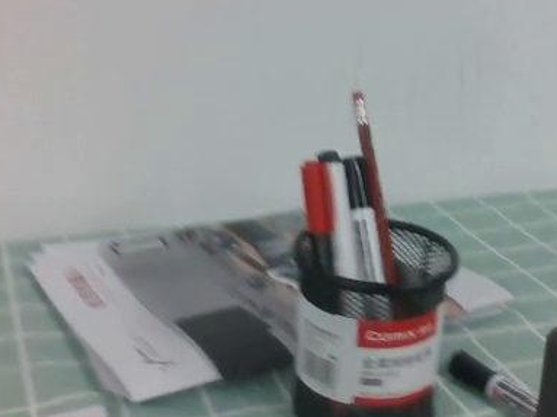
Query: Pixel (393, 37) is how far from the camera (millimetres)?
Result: 792 mm
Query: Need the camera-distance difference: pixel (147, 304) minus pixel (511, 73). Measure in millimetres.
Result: -215 mm
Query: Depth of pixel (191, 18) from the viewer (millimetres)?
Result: 724 mm
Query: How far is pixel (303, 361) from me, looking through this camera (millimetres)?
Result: 506 mm
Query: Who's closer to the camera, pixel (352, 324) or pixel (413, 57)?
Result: pixel (352, 324)
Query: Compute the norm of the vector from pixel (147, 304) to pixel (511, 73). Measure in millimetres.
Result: 433 mm
